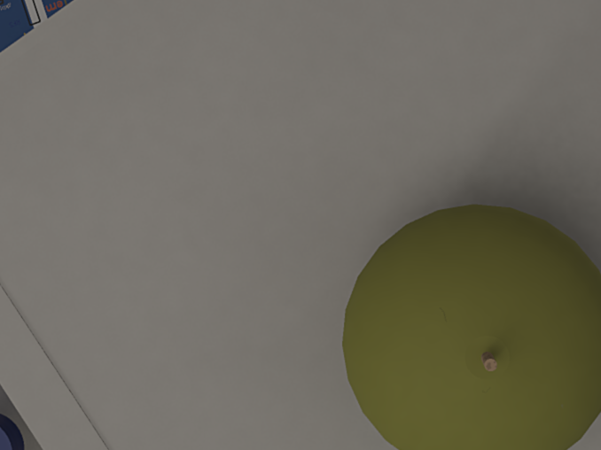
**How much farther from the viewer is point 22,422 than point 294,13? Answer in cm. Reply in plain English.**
In this image, point 22,422 is behind point 294,13 by roughly 16.3 cm.

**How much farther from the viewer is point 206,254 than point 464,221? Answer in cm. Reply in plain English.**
In this image, point 206,254 is behind point 464,221 by roughly 5.1 cm.

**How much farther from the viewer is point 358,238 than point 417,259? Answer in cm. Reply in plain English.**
In this image, point 358,238 is behind point 417,259 by roughly 5.1 cm.

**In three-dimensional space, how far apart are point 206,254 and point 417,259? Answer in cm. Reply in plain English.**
A straight line from point 206,254 to point 417,259 would be 7.5 cm long.

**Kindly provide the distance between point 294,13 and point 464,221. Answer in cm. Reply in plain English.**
Between point 294,13 and point 464,221, the distance is 8.2 cm.

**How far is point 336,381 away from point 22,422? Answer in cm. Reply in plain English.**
Taking depth into account, point 336,381 and point 22,422 are 21.0 cm apart.

